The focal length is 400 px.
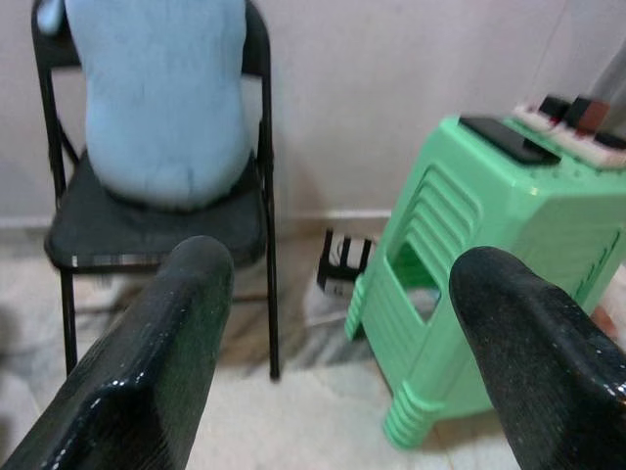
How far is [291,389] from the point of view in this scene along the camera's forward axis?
0.88m

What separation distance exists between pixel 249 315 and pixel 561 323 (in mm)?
993

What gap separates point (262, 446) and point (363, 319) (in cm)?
33.4

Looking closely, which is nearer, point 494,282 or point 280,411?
point 494,282

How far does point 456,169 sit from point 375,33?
52.3cm

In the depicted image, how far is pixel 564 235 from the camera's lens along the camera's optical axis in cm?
56.4

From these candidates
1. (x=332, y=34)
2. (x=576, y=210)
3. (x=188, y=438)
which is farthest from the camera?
(x=332, y=34)

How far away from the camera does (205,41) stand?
696mm

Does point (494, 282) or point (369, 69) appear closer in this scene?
point (494, 282)

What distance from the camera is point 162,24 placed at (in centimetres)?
67.3

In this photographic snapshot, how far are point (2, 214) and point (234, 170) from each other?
27.65 inches

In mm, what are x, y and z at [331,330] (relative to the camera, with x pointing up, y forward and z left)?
(-240, 1015, -35)

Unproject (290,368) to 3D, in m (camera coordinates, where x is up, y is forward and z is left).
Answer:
(-0.306, 0.921, 0.061)

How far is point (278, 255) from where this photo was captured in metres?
1.21

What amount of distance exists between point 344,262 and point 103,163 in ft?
2.00

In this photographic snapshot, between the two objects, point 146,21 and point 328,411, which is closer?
point 146,21

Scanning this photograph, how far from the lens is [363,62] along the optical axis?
99.8 centimetres

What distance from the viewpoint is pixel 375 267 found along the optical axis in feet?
2.80

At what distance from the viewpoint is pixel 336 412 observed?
857 mm

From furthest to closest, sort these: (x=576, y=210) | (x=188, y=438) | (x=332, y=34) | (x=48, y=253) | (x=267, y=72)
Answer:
1. (x=332, y=34)
2. (x=267, y=72)
3. (x=48, y=253)
4. (x=576, y=210)
5. (x=188, y=438)

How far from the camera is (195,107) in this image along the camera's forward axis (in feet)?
2.36

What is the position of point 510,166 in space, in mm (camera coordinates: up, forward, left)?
(95, 549, -266)

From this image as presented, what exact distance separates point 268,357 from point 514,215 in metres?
0.64
